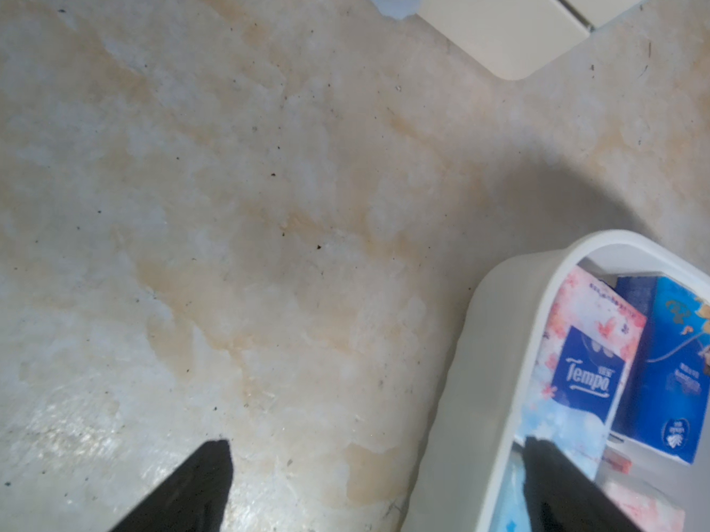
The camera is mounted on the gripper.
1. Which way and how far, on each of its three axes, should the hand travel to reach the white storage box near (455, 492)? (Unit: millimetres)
right by 29, down by 61, forward by 28
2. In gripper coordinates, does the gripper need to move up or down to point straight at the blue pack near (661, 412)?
down
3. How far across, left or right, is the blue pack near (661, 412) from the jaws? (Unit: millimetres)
right by 126
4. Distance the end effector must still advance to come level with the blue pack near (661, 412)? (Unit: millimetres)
53
